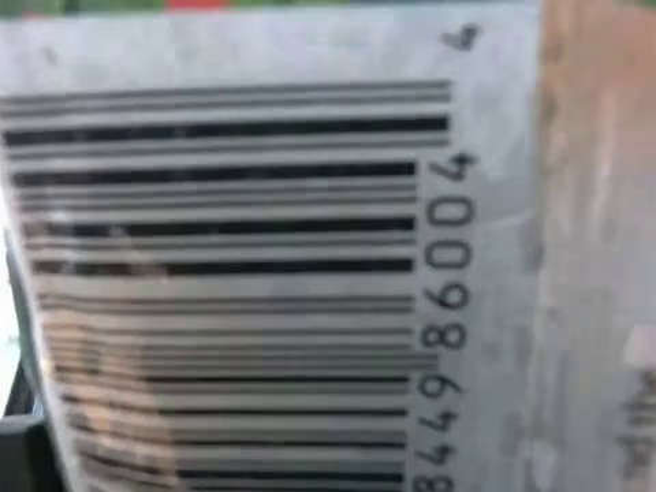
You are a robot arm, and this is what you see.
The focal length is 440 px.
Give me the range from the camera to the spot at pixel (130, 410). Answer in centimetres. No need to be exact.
5
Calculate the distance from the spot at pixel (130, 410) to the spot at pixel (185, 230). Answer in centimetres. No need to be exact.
2
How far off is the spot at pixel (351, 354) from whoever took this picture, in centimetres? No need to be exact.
5
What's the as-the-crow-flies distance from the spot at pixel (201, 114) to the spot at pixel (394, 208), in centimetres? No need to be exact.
2
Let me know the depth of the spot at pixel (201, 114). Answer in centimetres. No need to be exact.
5
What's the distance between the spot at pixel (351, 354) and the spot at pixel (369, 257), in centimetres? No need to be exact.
1
